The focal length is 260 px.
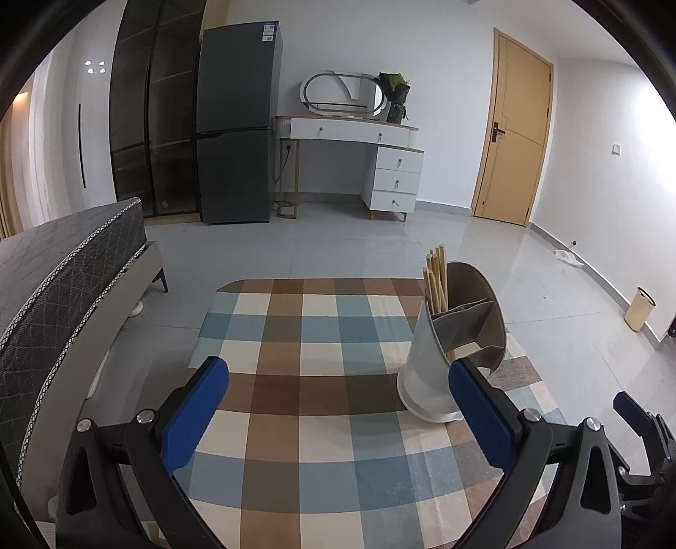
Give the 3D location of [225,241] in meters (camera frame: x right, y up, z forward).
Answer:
(-0.643, 0.268, 1.399)

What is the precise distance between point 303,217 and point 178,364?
52.32 inches

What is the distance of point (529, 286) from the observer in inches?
50.27

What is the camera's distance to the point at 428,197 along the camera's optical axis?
219.3 cm

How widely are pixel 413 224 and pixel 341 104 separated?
1.080 metres

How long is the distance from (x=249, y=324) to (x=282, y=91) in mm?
1921

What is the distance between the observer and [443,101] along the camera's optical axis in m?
1.643

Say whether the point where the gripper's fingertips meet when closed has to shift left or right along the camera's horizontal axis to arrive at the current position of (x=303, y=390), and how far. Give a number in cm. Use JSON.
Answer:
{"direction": "left", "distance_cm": 4.3}

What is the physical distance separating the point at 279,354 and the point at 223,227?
4.724 ft

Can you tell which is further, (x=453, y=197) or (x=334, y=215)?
(x=453, y=197)

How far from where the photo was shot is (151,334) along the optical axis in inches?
30.20

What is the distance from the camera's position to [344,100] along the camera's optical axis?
5.202 feet

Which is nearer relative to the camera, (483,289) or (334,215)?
(483,289)

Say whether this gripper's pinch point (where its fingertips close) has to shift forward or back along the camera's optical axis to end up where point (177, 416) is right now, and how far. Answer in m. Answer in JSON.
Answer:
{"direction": "back", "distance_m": 0.067}

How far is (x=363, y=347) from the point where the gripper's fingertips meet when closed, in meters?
0.270

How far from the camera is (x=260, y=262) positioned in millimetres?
1236

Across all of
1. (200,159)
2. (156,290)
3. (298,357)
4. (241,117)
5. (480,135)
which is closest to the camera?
(298,357)

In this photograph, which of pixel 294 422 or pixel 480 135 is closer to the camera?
pixel 294 422

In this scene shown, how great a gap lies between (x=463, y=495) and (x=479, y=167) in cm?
258.5

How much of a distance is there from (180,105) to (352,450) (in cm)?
190.0

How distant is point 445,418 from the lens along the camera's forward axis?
0.893 feet

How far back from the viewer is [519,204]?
89.06 inches

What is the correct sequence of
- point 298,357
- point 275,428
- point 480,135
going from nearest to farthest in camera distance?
point 275,428 < point 298,357 < point 480,135

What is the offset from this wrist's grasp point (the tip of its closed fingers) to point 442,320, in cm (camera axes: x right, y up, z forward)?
(10.6, 0.2, 11.5)

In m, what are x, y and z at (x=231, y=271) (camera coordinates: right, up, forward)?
(-0.494, 0.076, 1.150)

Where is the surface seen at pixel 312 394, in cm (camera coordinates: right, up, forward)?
(-3.2, -13.7, 31.6)

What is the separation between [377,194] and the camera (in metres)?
1.677
